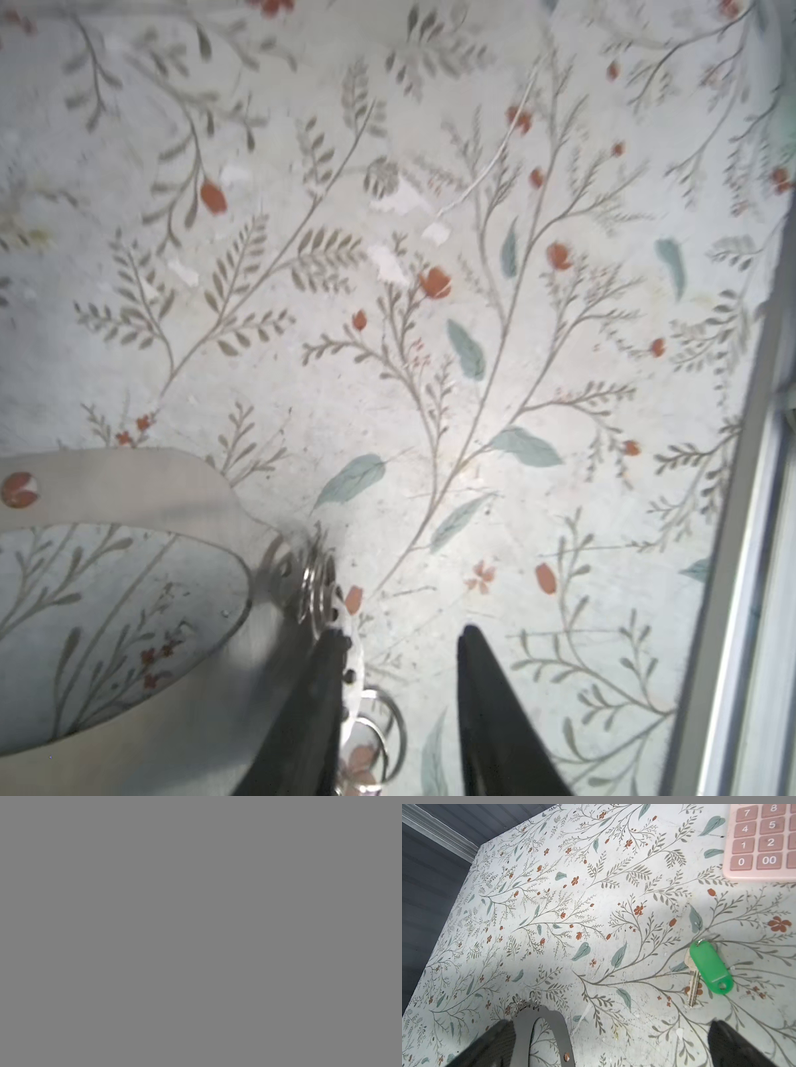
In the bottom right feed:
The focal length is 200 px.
<question>Where does the green-tagged silver key at [711, 967] sit laterally compared with the fingertips? Round it. Reply in plain English.</question>
<answer>9 centimetres right or so.</answer>
<question>Quick check: fingertips to the green-tagged silver key at [711, 967], along the approach axis, how far? Round it. Reply in plain English.</question>
<answer>Estimated 8 centimetres.</answer>
